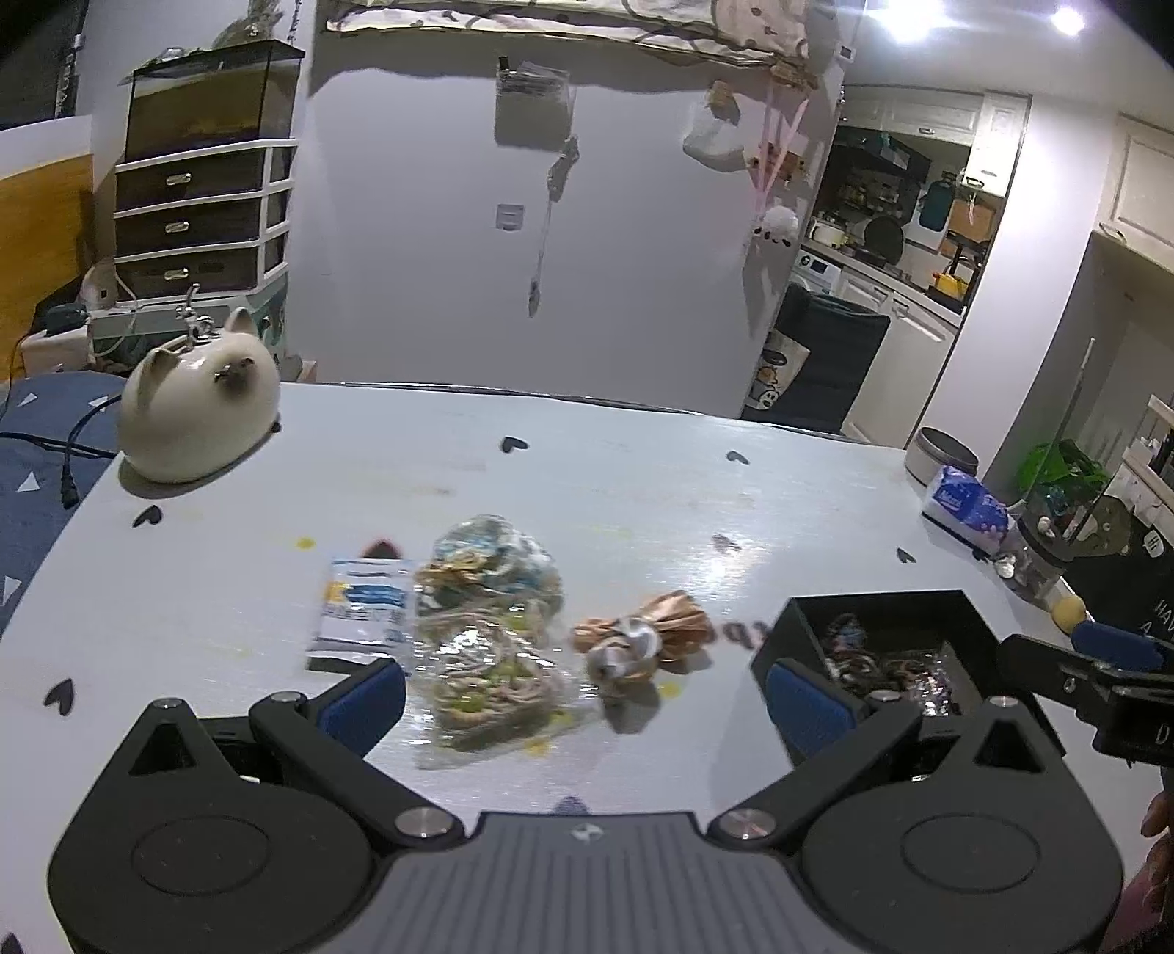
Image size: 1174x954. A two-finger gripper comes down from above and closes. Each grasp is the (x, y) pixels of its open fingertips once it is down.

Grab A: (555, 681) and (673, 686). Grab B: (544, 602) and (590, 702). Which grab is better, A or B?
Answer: A

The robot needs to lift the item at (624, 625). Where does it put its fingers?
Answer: [[567, 667], [660, 665]]

